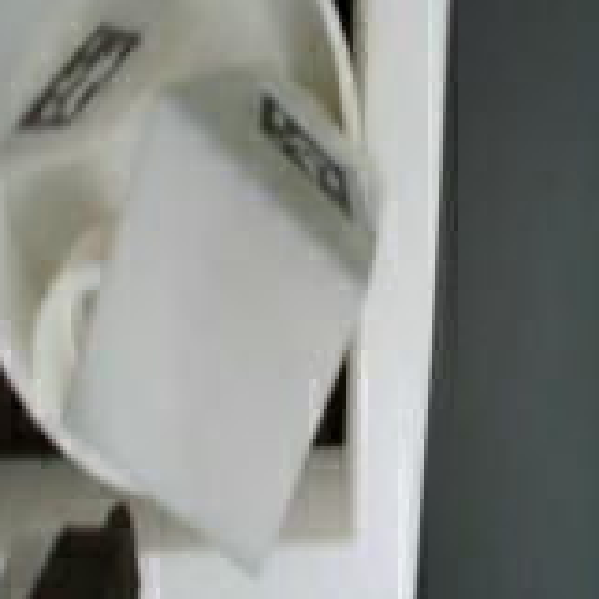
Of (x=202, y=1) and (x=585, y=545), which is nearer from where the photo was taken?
(x=202, y=1)

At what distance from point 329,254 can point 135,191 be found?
0.026 meters

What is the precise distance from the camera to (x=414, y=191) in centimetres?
15.2

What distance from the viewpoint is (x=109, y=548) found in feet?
0.257

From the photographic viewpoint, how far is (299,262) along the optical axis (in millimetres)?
82

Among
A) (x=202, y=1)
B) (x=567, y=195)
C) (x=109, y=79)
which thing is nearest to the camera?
(x=109, y=79)

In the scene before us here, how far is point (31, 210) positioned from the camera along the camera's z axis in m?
0.170

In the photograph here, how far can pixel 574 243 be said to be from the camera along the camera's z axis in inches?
7.48

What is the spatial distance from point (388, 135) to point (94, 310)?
8.6cm

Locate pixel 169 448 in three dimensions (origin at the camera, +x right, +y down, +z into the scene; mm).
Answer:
(-19, 12, 87)

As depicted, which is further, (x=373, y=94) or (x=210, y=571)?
(x=210, y=571)

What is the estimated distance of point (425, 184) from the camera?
0.497ft

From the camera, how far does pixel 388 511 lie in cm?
17.5

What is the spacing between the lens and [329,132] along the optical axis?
0.141 metres

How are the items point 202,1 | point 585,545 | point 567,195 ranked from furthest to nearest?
point 585,545
point 567,195
point 202,1

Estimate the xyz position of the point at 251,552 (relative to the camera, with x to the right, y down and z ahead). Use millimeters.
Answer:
(-7, 22, 91)

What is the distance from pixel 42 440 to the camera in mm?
198

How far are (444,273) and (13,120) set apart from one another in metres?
0.130

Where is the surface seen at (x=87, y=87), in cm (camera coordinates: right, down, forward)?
(-4.3, -2.4, 12.3)

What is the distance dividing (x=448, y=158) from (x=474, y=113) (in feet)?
0.036

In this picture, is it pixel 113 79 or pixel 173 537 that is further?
pixel 173 537

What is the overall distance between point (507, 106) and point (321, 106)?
0.207ft

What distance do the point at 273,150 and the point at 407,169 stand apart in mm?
64
